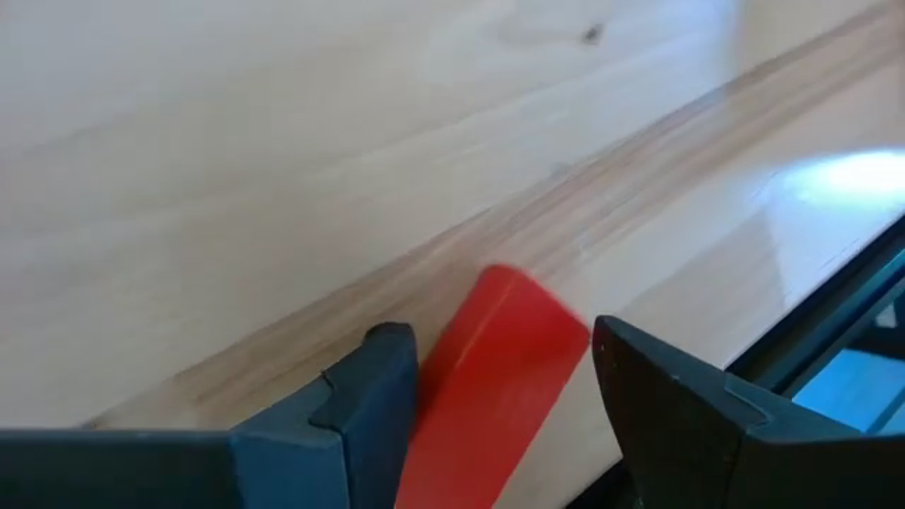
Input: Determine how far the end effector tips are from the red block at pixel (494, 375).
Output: 0.9cm
